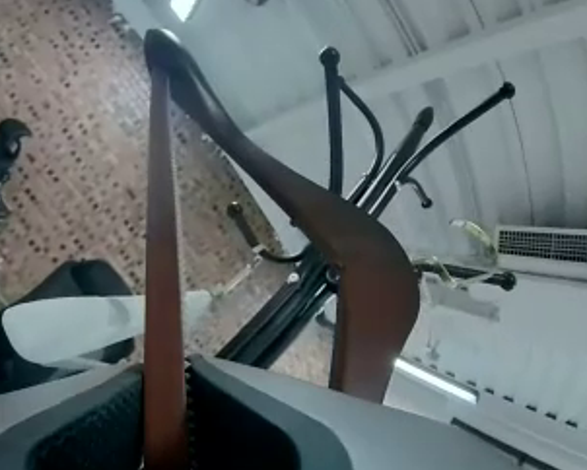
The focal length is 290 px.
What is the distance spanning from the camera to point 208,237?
3.207m

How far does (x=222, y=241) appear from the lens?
3331 mm

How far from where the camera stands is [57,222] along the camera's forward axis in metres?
2.102

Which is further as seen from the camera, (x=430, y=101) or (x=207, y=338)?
(x=207, y=338)

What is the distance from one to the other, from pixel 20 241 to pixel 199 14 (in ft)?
9.707

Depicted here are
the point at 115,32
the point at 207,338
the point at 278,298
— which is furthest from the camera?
the point at 207,338

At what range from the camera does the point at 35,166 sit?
1900 millimetres

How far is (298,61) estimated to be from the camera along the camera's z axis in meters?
2.351

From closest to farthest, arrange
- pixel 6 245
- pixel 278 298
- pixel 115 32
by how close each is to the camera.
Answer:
pixel 278 298
pixel 6 245
pixel 115 32

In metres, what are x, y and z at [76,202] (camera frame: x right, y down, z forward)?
(-1.969, -0.275, 2.208)

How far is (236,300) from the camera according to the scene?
3618mm

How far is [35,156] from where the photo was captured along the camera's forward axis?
1.888m

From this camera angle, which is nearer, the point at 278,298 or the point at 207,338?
the point at 278,298

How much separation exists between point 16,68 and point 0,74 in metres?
0.168

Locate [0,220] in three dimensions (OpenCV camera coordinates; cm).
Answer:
(-233.0, -6.3, 160.0)

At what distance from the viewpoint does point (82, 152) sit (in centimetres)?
218.9

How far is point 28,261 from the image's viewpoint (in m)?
1.947

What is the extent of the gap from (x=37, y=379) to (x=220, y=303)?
255.1 centimetres

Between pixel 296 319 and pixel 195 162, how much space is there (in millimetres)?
2936

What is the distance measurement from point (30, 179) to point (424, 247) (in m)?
3.798

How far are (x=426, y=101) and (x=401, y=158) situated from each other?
72.38 inches

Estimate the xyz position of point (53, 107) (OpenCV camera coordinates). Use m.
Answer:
(-2.144, -1.214, 1.948)
